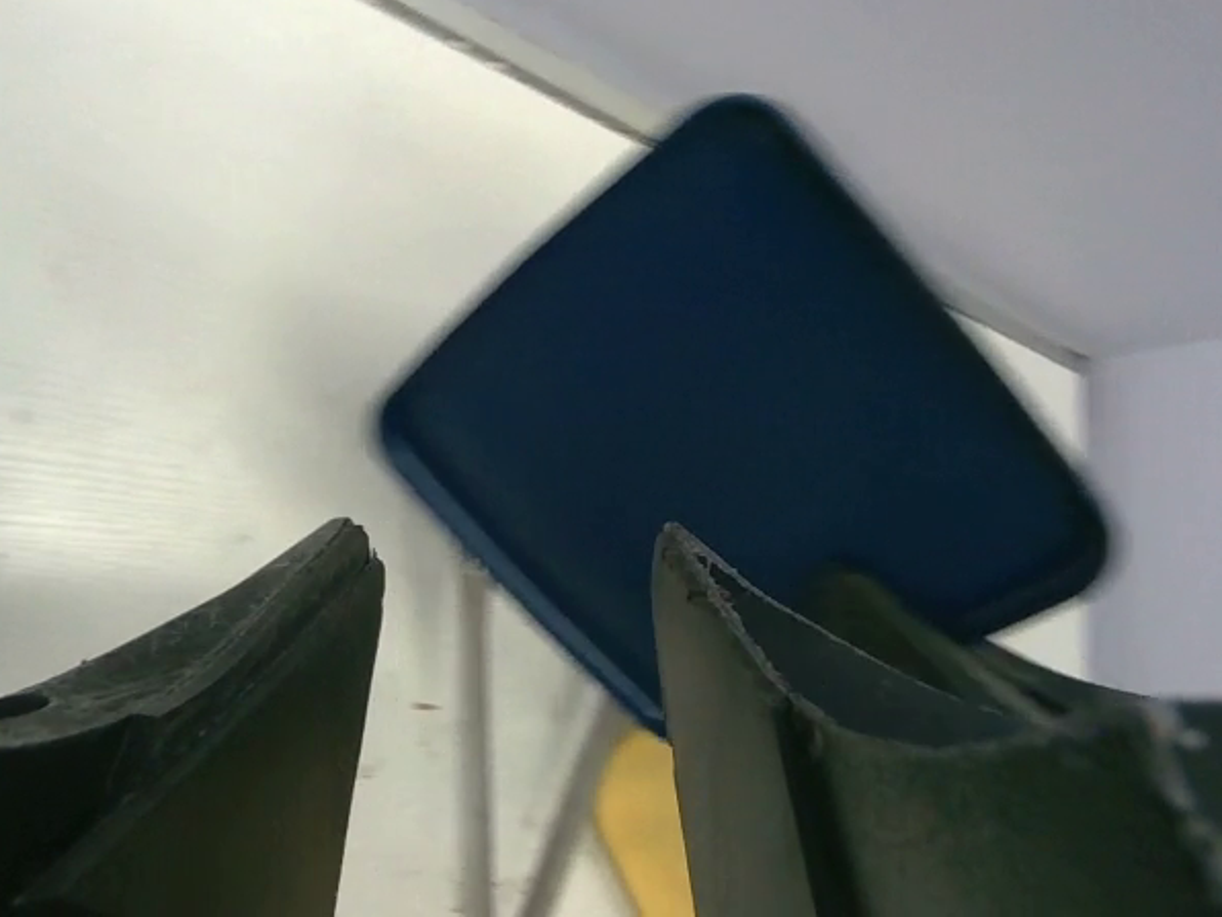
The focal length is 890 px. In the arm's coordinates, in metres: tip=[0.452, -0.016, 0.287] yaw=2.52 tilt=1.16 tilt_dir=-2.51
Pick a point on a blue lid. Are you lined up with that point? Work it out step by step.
Blue lid: at (714, 374)
Going straight down, the gripper lands at: (151, 564)
Gap right in the image ≈ 0.115 m
Gap up in the image ≈ 0.056 m
Image right, in the arm's axes = (cos(yaw), sin(yaw)) = (cos(2.52), sin(2.52)) = (-0.813, 0.582)
Image up, in the arm's axes = (-sin(yaw), cos(yaw)) = (-0.582, -0.813)
Move = gap right × image right + gap up × image up = 0.115 × (-0.813, 0.582) + 0.056 × (-0.582, -0.813) = (-0.126, 0.021) m
Target = tip + move = (0.452, -0.016) + (-0.126, 0.021) = (0.326, 0.005) m
Distance to move = √((-0.126)² + 0.021²) = 0.128 m
Lined up (within 0.02 m)? 0.128 ≥ 0.02, so no
